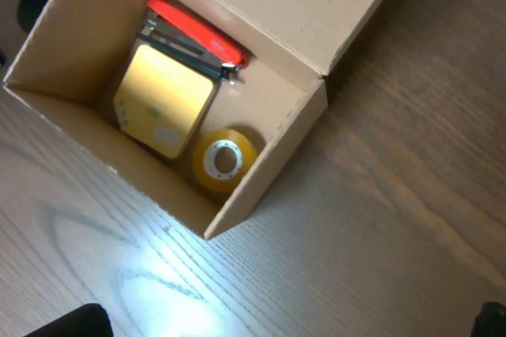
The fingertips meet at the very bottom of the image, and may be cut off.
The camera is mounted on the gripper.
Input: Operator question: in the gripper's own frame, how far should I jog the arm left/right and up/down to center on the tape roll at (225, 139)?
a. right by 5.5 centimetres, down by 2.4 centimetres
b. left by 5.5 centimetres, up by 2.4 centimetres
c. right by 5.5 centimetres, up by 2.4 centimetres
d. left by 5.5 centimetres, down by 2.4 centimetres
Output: d
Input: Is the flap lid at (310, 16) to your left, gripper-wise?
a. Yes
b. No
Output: b
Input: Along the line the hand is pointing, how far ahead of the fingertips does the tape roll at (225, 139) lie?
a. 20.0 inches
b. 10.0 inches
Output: b
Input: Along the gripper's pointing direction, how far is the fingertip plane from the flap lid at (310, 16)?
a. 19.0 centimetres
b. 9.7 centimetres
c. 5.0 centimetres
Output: a
